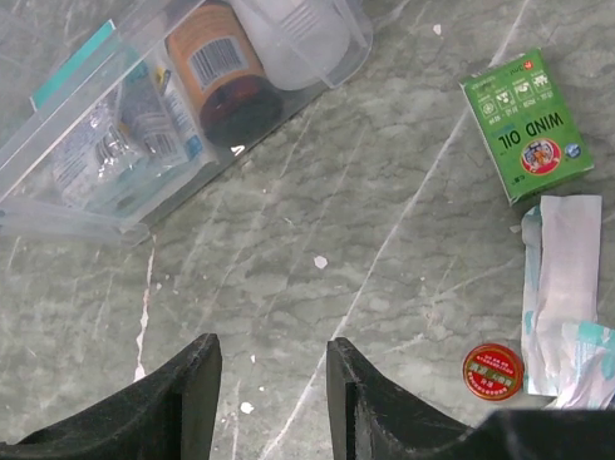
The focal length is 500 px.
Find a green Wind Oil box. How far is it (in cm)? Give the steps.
Location: (535, 141)
Endpoints: (502, 65), (553, 185)
Size in pixels = sqrt((553 - 502)^2 + (185 - 65)^2) = 130 px
Physical size: about 5.7 cm
Depth = focal length * physical size / size in pixels = 500 * 5.7 / 130 = 21.9 cm
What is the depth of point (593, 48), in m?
0.215
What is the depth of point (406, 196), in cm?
24.9
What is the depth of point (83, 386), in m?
0.342
